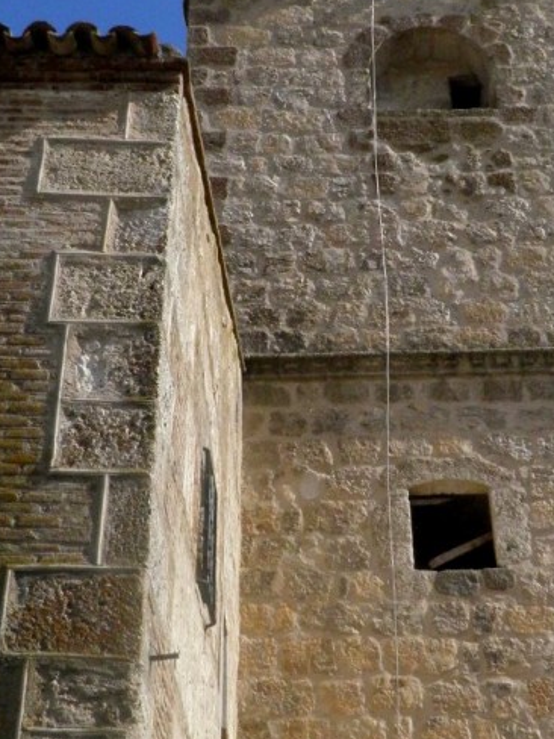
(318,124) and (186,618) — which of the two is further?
(318,124)

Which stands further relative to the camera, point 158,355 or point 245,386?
point 245,386

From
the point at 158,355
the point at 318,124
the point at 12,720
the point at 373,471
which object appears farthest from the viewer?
the point at 318,124

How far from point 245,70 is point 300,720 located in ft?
15.4

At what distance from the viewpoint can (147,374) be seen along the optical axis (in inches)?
186

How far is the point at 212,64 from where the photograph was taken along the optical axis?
30.6ft

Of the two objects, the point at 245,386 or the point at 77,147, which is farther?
the point at 245,386

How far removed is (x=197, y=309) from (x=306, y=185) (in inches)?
121

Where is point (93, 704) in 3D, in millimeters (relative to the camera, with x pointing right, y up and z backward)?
(-545, -993, -4003)

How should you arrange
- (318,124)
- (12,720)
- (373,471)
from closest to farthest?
1. (12,720)
2. (373,471)
3. (318,124)

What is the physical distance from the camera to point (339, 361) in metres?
7.73

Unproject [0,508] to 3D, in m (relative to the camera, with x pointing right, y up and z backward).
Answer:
(-0.91, -0.46, -4.43)

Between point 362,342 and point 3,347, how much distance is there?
3.42 m

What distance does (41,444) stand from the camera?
4566 mm

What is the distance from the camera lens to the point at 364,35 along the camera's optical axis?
375 inches

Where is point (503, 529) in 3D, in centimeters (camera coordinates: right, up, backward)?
(122, -86, -719)

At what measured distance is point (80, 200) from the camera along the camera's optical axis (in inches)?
207

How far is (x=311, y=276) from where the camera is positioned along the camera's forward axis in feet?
27.1

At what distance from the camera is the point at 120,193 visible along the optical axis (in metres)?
5.28

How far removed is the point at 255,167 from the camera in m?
8.75

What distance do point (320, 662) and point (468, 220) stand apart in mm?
3142

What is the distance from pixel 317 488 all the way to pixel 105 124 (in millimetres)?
2659

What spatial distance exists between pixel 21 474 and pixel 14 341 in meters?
0.59
